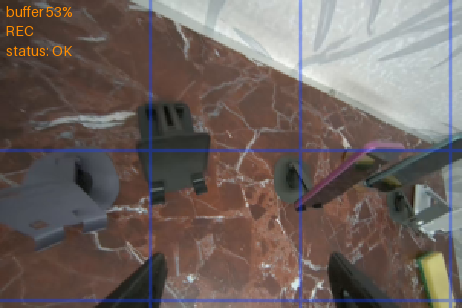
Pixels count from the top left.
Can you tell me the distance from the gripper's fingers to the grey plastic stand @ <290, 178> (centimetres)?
25.0 cm
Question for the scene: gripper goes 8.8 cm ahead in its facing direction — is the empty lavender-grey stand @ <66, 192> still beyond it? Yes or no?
no
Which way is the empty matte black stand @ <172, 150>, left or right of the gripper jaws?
left
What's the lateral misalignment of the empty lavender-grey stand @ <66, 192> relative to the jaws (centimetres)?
14.7 cm to the left
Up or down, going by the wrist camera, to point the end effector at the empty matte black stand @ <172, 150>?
up
